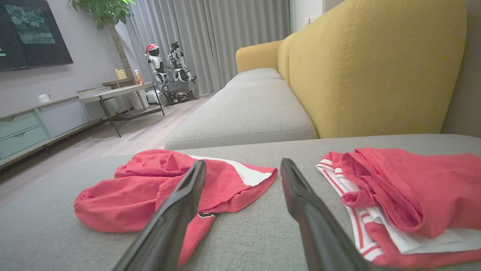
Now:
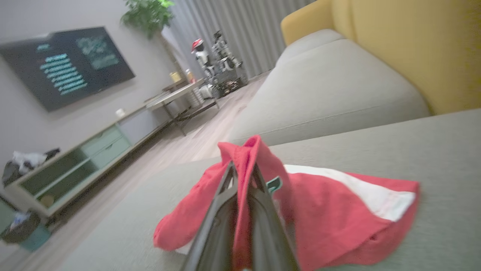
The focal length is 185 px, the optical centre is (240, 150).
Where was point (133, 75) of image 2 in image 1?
[70, 61]
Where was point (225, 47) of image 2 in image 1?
[181, 59]
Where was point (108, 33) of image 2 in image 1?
[51, 9]
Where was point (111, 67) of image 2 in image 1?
[44, 46]
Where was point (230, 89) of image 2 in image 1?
[179, 100]
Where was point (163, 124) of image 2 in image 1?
[96, 120]
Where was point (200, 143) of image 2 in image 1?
[136, 146]
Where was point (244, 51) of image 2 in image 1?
[199, 67]
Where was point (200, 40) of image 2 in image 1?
[156, 46]
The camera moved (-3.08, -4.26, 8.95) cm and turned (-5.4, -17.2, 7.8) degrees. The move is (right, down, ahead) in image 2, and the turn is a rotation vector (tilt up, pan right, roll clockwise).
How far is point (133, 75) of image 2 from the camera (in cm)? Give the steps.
Same point in image 1: (70, 61)
Lens distortion: too large to triangulate
Depth ≈ 262.8 cm
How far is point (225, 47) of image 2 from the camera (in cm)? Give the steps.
Same point in image 1: (181, 59)
Lens distortion: small
With the camera's turn undone = (181, 59) rotated by (5.4, 17.2, -7.8) degrees = (224, 48)
Disparity in x = 224 − 225 = -1 px, too small to triangulate
Depth ≈ 315.5 cm
